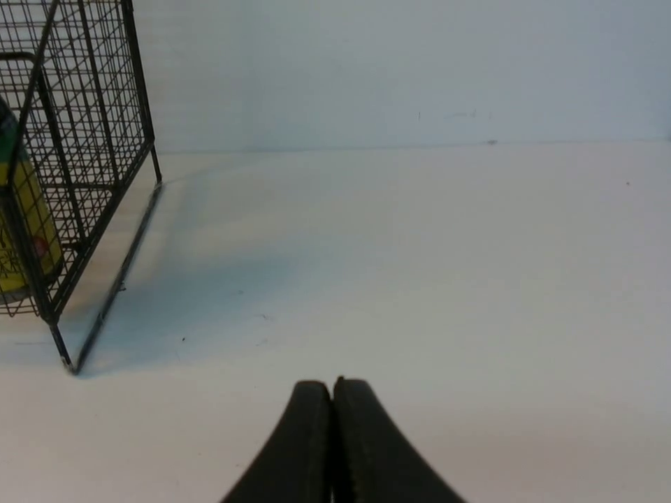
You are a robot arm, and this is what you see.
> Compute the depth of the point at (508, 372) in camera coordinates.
It's roughly 0.35 metres from the lens.
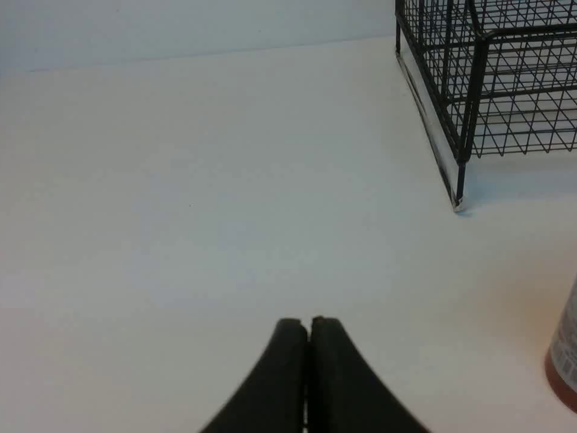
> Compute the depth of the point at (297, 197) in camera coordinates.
It's roughly 0.39 metres from the lens.
